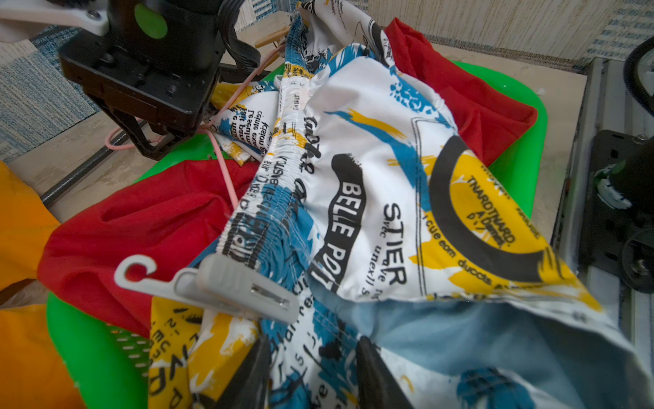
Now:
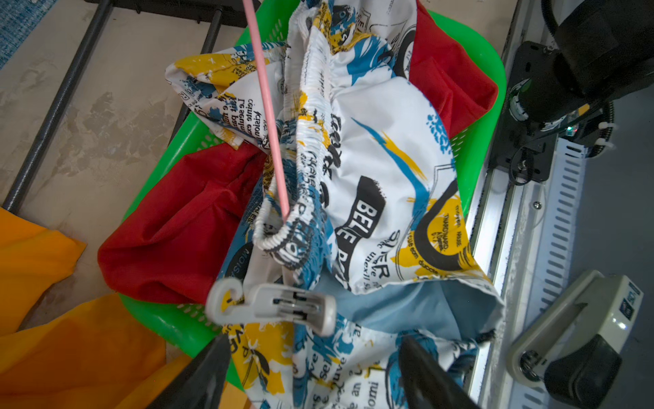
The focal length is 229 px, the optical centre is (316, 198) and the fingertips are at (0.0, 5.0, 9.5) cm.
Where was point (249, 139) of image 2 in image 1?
[256, 155]
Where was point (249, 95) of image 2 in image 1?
[259, 108]
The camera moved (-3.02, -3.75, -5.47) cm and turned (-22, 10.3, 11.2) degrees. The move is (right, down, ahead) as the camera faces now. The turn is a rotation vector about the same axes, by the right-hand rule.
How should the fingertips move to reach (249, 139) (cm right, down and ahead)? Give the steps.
In image 1: (256, 155)
Lens distortion: small
With the camera's turn undone = (256, 155) rotated by (22, -10.3, -11.2) degrees = (176, 65)
Shift in y = 65 − 139 = -74 px
Pixels from centre = 65 − 198 = -133 px
Depth = (focal length × move down − pixels from centre × move ahead) / shift = (229 × (-3.75) − (-133) × (-5.47)) / (-74) = (-858.75 − 727.51) / (-74) = -1586.26 / (-74) = 21.4 cm
Right of the camera ≈ -6.2 cm
Down from the camera ≈ -5.2 cm
Offset = (right, down, depth) − fingertips = (-6.2, -5.2, 21.4) − (0.0, 5.0, 9.5) = (-6.2, -10.2, 11.9) cm
Would closing now pinch that exact spot? no
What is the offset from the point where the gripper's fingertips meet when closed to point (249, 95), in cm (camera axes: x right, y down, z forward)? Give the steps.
In image 1: (259, 108)
Lens distortion: small
With the camera's turn undone = (259, 108) rotated by (22, -10.3, -11.2) degrees = (155, -9)
Shift in y = -9 − 95 = -104 px
Pixels from centre = -9 − 198 = -207 px
Depth = (focal length × move down − pixels from centre × move ahead) / shift = (229 × (-3.75) − (-207) × (-5.47)) / (-104) = (-858.75 − 1132.29) / (-104) = -1991.04 / (-104) = 19.1 cm
Right of the camera ≈ -5.6 cm
Down from the camera ≈ -8.0 cm
Offset = (right, down, depth) − fingertips = (-5.6, -8.0, 19.1) − (0.0, 5.0, 9.5) = (-5.6, -13.0, 9.6) cm
Would closing now pinch that exact spot? no
